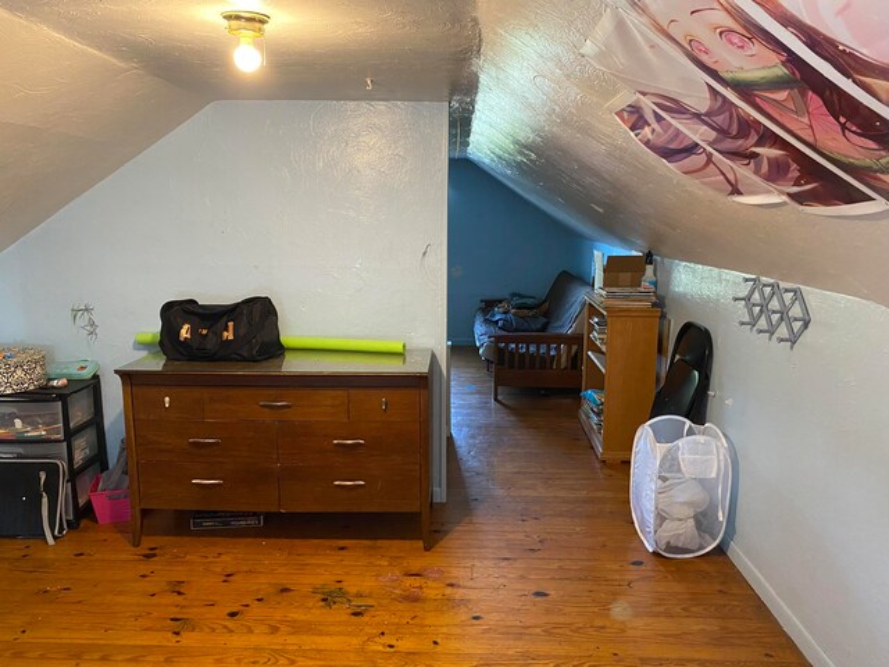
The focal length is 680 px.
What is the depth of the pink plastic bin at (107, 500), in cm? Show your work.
Endpoints: (101, 475), (101, 524)
Actual size ~ 22.3 cm
Size in pixels = 524 - 475 = 49 px
Depth = focal length * actual size / size in pixels = 680 * 22.3 / 49 = 309.5 cm
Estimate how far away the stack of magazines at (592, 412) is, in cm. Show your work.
Endpoints: (599, 389), (599, 432)
Actual size ~ 26.0 cm
Size in pixels = 432 - 389 = 43 px
Depth = focal length * actual size / size in pixels = 680 * 26.0 / 43 = 411.2 cm
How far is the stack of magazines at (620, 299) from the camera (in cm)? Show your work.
Endpoints: (592, 298), (657, 298)
Actual size ~ 35.3 cm
Size in pixels = 657 - 592 = 65 px
Depth = focal length * actual size / size in pixels = 680 * 35.3 / 65 = 369.3 cm
